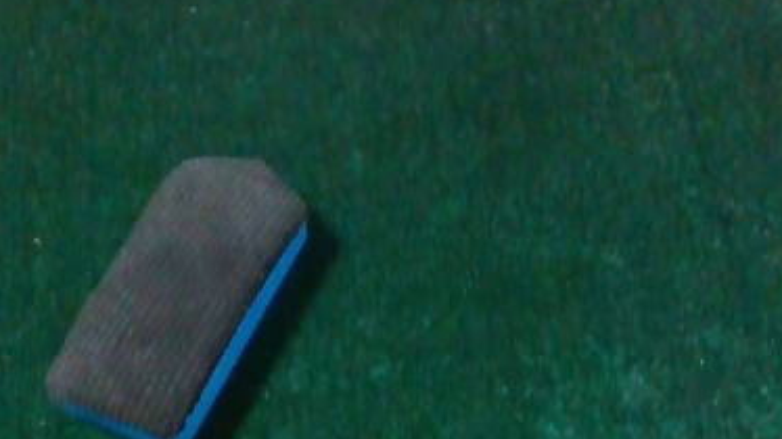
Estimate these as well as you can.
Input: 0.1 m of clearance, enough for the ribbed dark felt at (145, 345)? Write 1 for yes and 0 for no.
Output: 1
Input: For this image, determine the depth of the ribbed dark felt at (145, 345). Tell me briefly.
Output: 0.448 m, roughly.
